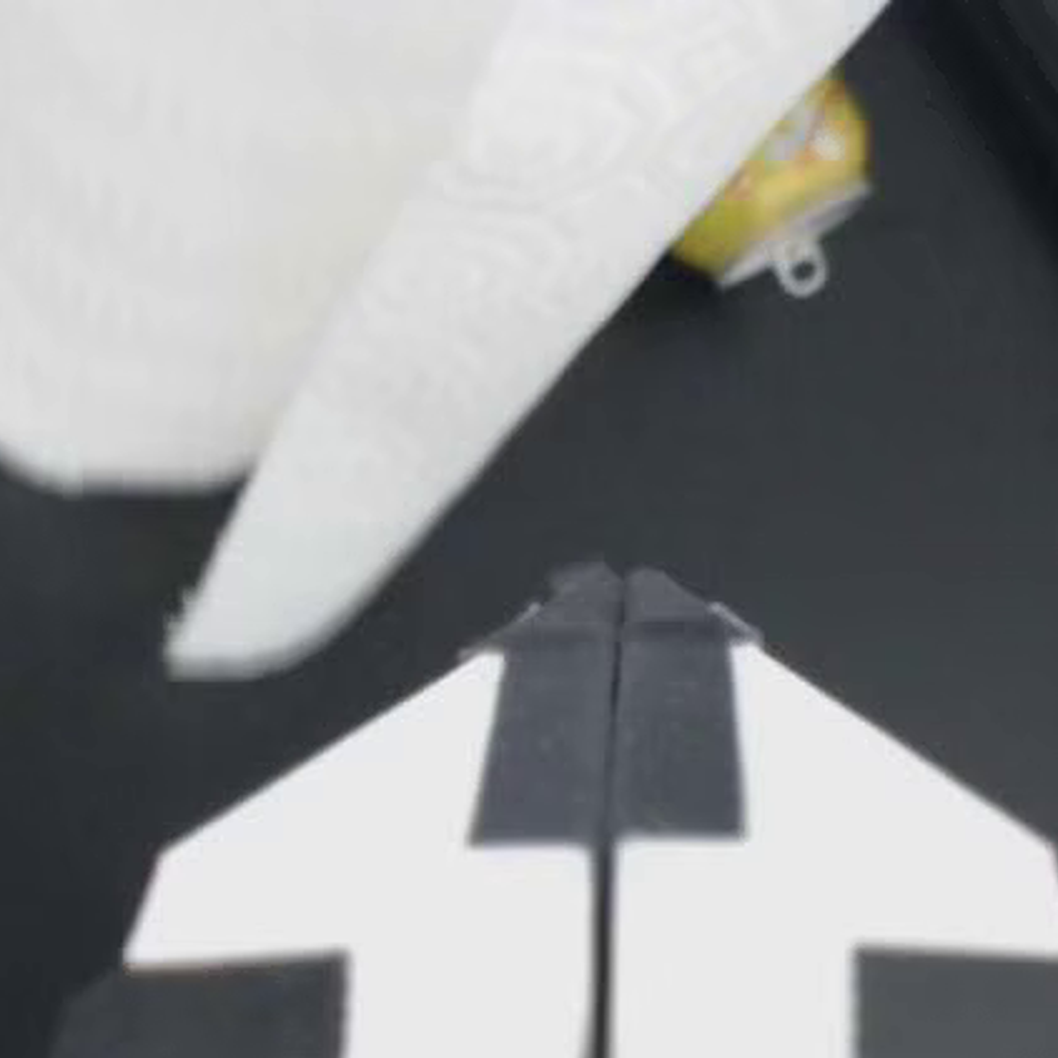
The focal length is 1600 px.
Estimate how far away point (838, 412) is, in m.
0.495
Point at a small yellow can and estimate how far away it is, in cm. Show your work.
Location: (796, 189)
Edges: (731, 285), (868, 125)
Apparent size = √((868 − 731)² + (285 − 125)²) = 211 px
Actual size ≈ 6.1 cm
Distance = focal length × actual size ÷ apparent size = 1600 × 6.1 ÷ 211 = 46.3 cm
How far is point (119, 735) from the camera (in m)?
0.375
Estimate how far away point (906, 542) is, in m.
0.490
